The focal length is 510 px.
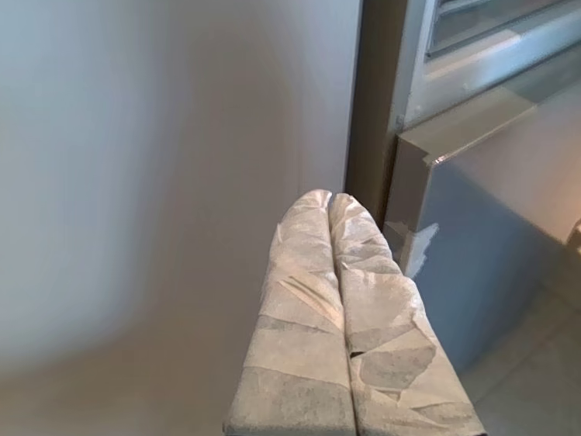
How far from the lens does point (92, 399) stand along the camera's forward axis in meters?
0.527

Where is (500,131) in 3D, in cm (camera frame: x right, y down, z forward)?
(23.1, -9.5, 56.7)

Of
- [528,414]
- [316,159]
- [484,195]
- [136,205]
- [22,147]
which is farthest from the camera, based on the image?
[528,414]

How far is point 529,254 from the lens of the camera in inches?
36.15

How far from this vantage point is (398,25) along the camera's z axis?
0.485m

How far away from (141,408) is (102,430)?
0.049m

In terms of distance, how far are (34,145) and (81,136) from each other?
0.031 meters

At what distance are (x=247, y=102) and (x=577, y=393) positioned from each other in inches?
44.94

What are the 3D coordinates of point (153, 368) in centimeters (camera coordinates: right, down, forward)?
(-15.5, 16.9, 55.8)

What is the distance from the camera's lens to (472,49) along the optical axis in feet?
1.918

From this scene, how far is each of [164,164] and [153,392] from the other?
0.316 m

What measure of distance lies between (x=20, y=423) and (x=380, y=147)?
0.466m

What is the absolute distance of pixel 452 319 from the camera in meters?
0.851

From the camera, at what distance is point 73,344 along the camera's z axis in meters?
0.460

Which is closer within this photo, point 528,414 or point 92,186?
point 92,186

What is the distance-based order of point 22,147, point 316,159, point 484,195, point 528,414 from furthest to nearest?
point 528,414 > point 484,195 > point 316,159 > point 22,147

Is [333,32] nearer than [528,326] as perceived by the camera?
Yes

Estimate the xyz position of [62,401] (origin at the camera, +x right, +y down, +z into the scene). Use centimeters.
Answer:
(-23.1, 18.5, 49.9)

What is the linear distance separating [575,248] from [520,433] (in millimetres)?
628

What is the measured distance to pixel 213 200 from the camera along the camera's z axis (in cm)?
46.3

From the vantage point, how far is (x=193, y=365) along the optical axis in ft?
1.984

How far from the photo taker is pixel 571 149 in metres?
0.740

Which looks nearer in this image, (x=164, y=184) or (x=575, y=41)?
(x=164, y=184)
